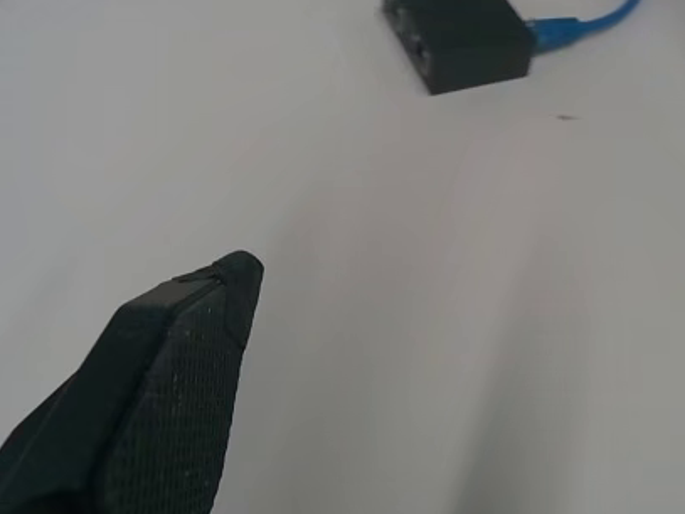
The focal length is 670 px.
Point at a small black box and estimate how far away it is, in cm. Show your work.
Pixel: (467, 41)
Endpoints: (400, 37), (517, 15)
Span in pixels = sqrt((517 - 400)^2 + (37 - 15)^2) = 119 px
True span ≈ 4.6 cm
Distance from the camera = focal length * true span / span in pixels = 670 * 4.6 / 119 = 25.9 cm
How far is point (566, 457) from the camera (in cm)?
17.7
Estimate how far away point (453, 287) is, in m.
0.20
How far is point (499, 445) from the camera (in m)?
0.18
